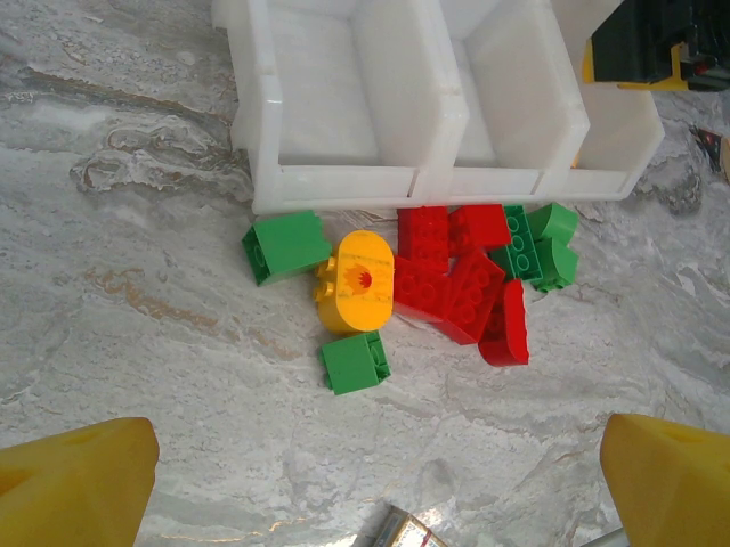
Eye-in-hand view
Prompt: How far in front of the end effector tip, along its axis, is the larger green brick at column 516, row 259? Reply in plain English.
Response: Along the tool axis, the larger green brick at column 516, row 259 sits beyond the tool tip by 0.246 m.

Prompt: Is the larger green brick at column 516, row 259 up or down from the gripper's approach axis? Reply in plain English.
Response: In the gripper's frame, pointing straight at the larger green brick at column 516, row 259 requires the gripper to move down.

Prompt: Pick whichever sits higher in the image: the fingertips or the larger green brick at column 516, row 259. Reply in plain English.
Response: In the image, the larger green brick at column 516, row 259 appears higher than the fingertips.

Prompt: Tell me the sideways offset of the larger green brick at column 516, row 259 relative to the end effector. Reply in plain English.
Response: The arm's lateral step to align the jaws with the larger green brick at column 516, row 259 is 0.107 m right.

